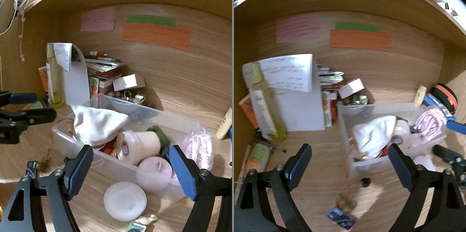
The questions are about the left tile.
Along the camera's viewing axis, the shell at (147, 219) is 13 cm out.
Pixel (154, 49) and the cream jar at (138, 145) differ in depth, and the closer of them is the cream jar at (138, 145).
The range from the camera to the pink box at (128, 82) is 33 cm.
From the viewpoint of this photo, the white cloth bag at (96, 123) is 21 cm away.
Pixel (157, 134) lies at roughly 25 cm from the camera.
